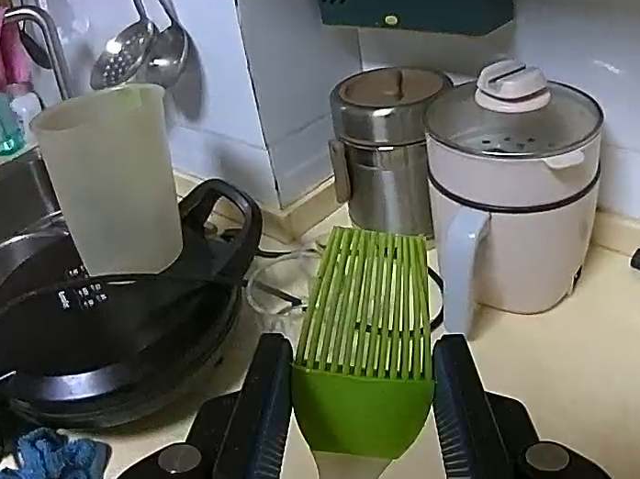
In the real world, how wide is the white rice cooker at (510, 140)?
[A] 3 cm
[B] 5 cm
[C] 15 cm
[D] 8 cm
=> C
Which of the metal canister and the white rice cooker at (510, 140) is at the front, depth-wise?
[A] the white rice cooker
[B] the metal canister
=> A
